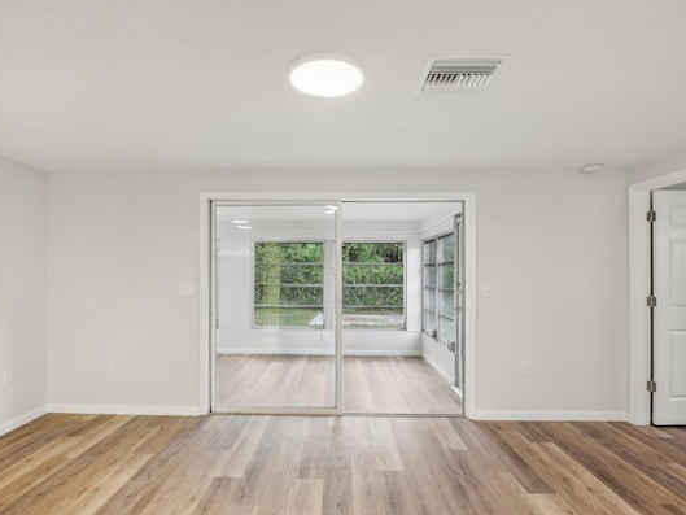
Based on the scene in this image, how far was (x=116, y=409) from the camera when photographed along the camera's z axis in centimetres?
383

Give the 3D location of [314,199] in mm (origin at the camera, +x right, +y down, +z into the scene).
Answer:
(-272, -551, 3875)

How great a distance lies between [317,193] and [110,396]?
9.05 feet

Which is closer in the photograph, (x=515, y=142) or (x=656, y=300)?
(x=515, y=142)

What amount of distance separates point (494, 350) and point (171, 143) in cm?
327

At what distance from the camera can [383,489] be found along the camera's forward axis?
2.52m

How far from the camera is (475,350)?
149 inches

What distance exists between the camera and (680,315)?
3664 millimetres

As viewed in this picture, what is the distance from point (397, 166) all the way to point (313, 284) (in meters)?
1.39

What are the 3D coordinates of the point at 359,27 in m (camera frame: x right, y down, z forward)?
(0.06, -0.88, 1.59)

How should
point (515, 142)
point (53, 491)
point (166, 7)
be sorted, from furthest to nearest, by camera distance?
point (515, 142) > point (53, 491) > point (166, 7)

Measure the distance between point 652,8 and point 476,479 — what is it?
2631 millimetres

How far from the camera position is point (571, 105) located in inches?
92.8

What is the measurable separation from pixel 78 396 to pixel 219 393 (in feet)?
4.36

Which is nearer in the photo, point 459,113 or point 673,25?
point 673,25

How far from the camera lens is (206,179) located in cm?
388

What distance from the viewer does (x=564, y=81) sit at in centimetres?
205

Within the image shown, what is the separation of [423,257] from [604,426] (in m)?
3.75

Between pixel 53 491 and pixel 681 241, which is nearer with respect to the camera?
pixel 53 491

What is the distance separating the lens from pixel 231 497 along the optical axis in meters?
2.42

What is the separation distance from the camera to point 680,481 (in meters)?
2.68

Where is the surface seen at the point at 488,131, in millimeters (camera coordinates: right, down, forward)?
(982, -851, 2808)

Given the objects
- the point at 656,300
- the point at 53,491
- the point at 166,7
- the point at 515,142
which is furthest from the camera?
the point at 656,300
